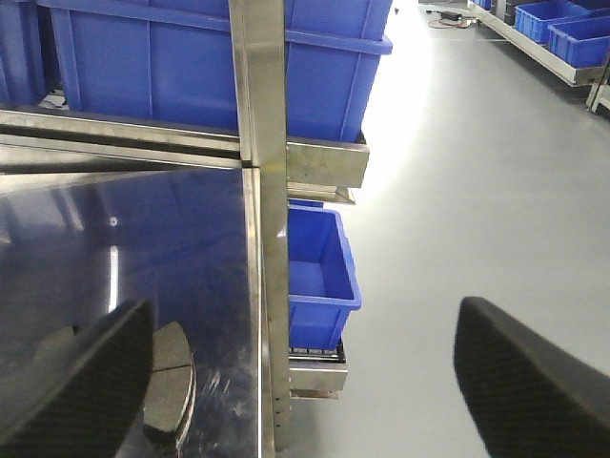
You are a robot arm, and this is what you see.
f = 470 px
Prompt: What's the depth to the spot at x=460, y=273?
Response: 1.912 m

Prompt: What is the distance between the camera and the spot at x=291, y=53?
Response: 0.684 m

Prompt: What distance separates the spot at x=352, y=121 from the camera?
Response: 0.756 m

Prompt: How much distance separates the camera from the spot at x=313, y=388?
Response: 1.130 m

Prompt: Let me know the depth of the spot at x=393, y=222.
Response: 2.180 m

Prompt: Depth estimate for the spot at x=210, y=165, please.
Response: 0.686 m

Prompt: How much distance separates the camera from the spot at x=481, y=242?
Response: 2.081 m

